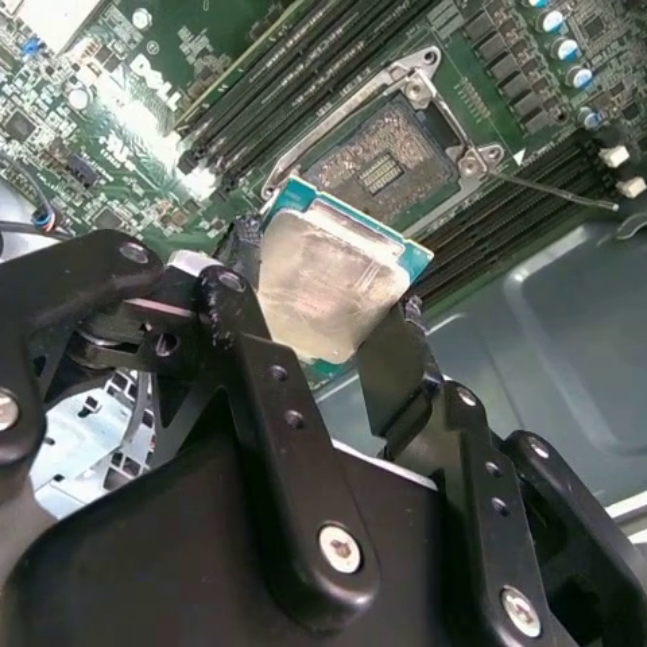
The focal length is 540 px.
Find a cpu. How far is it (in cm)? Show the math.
Position in the image: (334, 268)
Endpoints: (261, 245), (383, 314)
Size in the image = √((383 − 261)² + (314 − 245)²) = 140 px
True size ≈ 4.0 cm
Distance from the camera = focal length × true size ÷ size in the image = 540 × 4.0 ÷ 140 = 15.4 cm
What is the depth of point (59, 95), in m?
0.242
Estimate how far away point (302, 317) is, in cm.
15.3
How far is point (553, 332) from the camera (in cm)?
25.0
